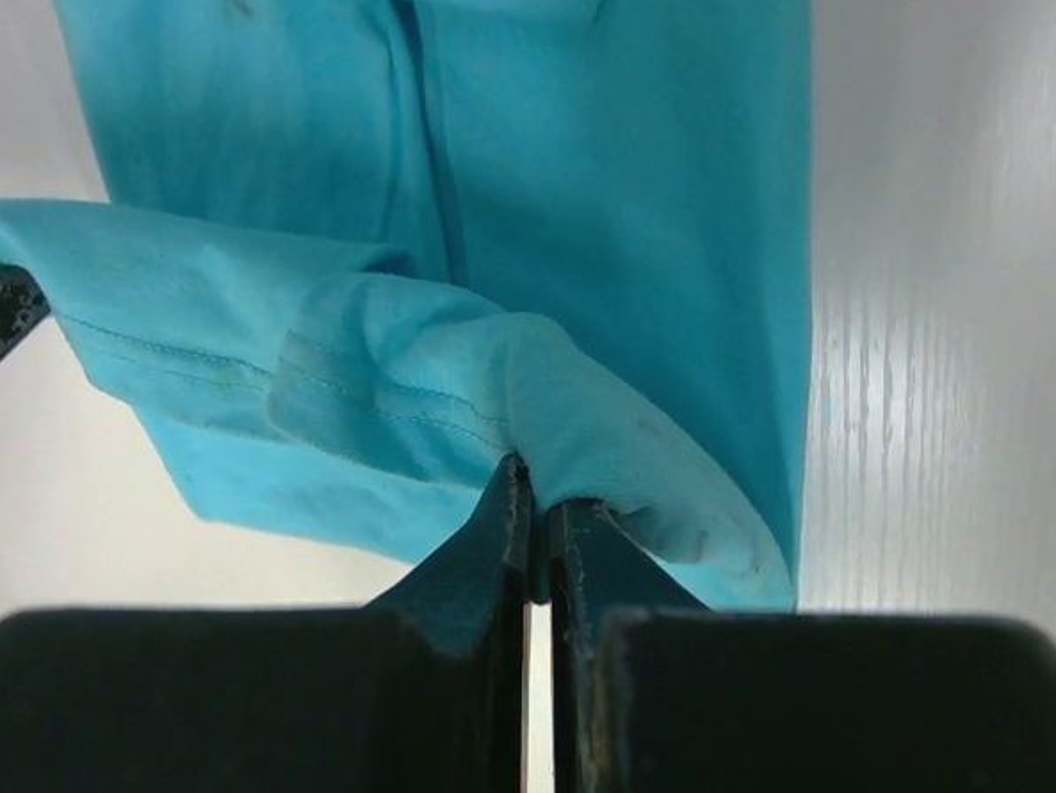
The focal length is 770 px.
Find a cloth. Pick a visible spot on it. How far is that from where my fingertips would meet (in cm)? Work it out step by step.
Where the fingertips would meet: pixel (543, 461), depth ≈ 14.9 cm
Cloth: pixel (469, 168), depth ≈ 19.8 cm
Ahead = object depth − fingertip depth = 19.8 − 14.9 = 4.9 cm
Right of the fingertips ≈ -1.9 cm
Down from the fingertips ≈ -6.9 cm
Total distance = √(ahead² + right² + down²) = √(4.9² + (-1.9)² + (-6.9)²) = 8.7 cm
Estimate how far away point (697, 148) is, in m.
0.178
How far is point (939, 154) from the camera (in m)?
0.165
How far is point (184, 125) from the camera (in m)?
0.229
